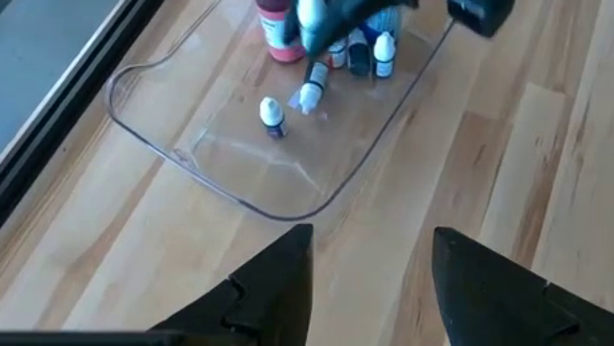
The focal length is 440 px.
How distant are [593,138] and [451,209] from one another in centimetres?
14.3

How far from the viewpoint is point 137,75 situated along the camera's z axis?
422mm

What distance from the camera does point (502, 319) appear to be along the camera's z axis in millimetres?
69

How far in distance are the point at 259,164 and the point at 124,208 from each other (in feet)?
0.383

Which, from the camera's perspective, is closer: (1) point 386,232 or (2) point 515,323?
(2) point 515,323

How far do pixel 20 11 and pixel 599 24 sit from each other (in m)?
1.884

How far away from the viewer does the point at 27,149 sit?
1.262 ft

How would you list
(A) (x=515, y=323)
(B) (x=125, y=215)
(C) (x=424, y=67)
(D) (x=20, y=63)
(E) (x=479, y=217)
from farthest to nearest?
(D) (x=20, y=63) → (C) (x=424, y=67) → (B) (x=125, y=215) → (E) (x=479, y=217) → (A) (x=515, y=323)

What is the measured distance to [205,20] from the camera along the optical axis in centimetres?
44.2

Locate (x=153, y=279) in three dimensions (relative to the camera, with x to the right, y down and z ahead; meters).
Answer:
(-0.118, 0.083, 0.345)

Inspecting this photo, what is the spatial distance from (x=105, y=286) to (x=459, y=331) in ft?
1.063

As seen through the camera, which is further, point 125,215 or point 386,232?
point 125,215

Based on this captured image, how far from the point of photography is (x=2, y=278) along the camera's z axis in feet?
1.169

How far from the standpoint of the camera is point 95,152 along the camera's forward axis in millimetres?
394

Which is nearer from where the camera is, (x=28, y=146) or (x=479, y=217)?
(x=479, y=217)

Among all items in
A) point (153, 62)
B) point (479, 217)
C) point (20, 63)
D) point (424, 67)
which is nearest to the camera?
point (479, 217)

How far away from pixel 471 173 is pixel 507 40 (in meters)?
0.146

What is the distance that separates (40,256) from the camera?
360 millimetres

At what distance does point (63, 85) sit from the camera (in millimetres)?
400

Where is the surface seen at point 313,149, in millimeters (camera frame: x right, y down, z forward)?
(6, -20, 376)

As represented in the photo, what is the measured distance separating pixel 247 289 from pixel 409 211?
0.290 metres

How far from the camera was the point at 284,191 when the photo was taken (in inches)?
14.31

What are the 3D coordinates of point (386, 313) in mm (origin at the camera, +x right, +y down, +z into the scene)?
(60, 104, 318)
